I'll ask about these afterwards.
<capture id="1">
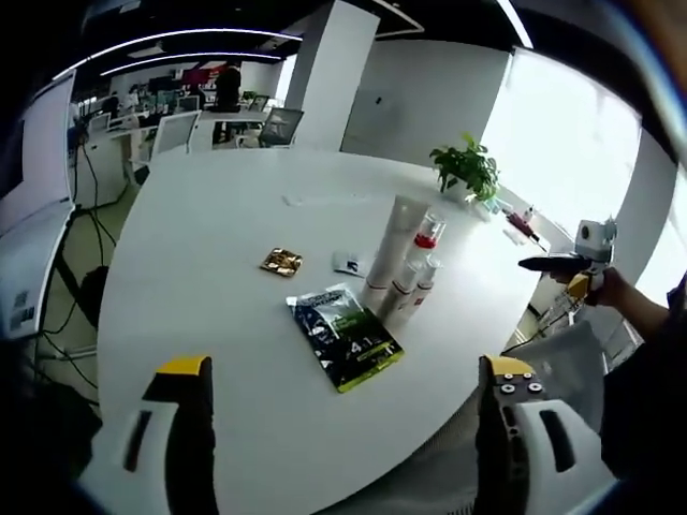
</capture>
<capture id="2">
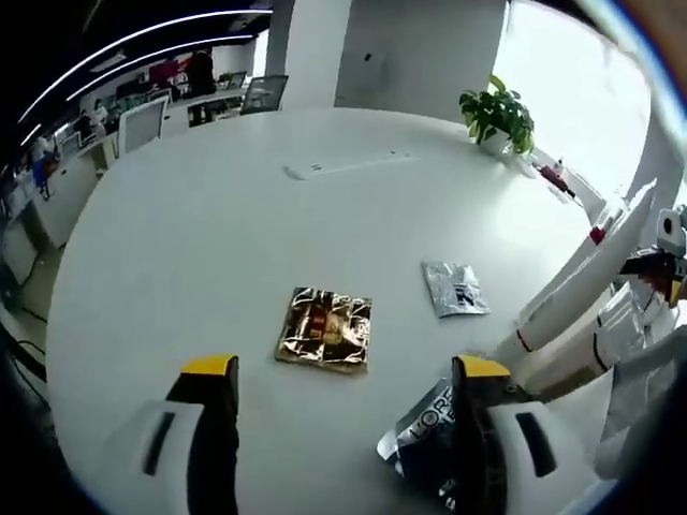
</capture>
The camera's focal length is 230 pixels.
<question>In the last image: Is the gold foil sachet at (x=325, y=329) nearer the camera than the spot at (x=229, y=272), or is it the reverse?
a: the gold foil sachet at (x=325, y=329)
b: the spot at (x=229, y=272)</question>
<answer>a</answer>
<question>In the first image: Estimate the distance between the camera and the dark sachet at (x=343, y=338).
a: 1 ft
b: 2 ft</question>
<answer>a</answer>
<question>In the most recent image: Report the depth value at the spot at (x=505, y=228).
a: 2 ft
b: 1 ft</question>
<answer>b</answer>
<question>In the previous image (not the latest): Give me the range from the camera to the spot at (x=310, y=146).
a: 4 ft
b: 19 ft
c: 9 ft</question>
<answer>c</answer>
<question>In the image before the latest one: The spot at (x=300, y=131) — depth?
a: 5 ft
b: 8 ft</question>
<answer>b</answer>
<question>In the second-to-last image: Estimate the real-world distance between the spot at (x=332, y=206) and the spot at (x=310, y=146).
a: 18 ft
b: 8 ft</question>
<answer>b</answer>
